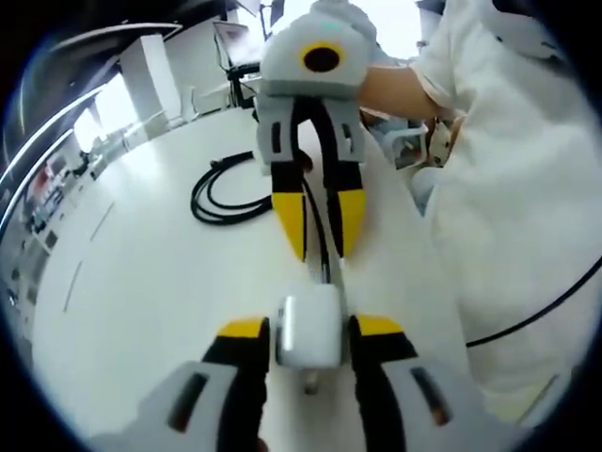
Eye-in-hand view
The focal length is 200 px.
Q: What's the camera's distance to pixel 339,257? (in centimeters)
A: 15.5
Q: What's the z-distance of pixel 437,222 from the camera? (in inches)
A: 6.9
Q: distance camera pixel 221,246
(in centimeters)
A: 17.8
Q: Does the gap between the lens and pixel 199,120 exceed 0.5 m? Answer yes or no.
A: yes
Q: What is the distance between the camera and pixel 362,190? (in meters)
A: 0.137
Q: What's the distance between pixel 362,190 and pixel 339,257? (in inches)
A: 2.2
